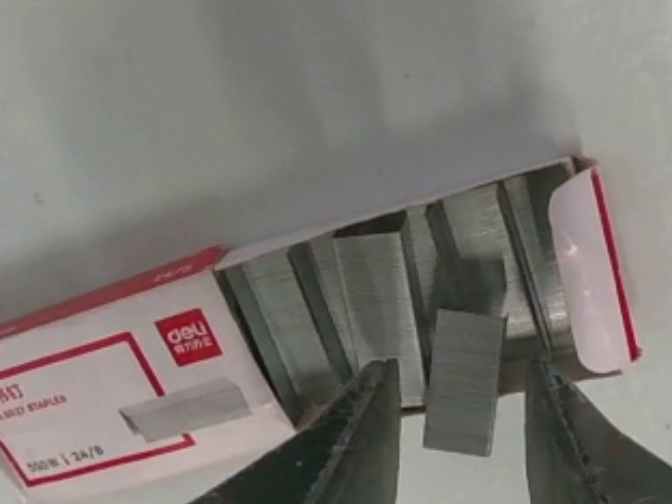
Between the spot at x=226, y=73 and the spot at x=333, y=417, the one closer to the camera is the spot at x=333, y=417.
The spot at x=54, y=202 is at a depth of 168mm.
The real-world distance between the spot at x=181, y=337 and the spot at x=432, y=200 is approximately 53mm.
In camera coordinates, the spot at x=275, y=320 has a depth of 158mm.
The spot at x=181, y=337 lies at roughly 160mm from the camera.
